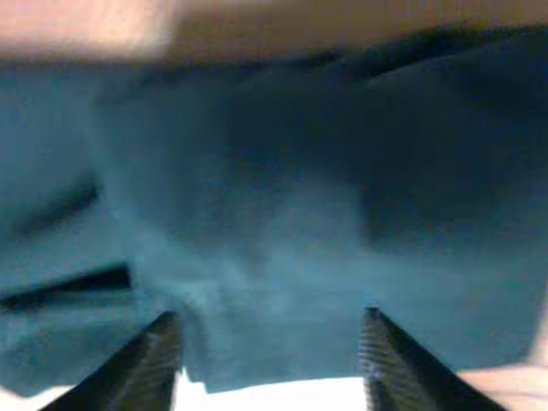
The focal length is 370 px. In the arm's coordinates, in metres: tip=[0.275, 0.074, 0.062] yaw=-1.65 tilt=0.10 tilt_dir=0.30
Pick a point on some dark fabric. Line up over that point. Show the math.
Dark fabric: pixel (303, 188)
Where the gripper would land: (273, 248)
Error right in the image ≈ 0.011 m
Error up in the image ≈ 0.024 m
Image right, in the arm's axes = (cos(yaw), sin(yaw)) = (cos(-1.65), sin(-1.65)) = (-0.079, -0.997)
Image up, in the arm's axes = (-sin(yaw), cos(yaw)) = (0.997, -0.079)
Move = error right · image right + error up · image up = 0.011 · (-0.079, -0.997) + 0.024 · (0.997, -0.079) = (0.023, -0.013) m
Goal = tip + move = (0.275, 0.074) + (0.023, -0.013) = (0.298, 0.061) m
Distance to move = √(0.023² + (-0.013)²) = 0.026 m
Lined up already (within 0.02 m)? 0.026 ≥ 0.02, so no
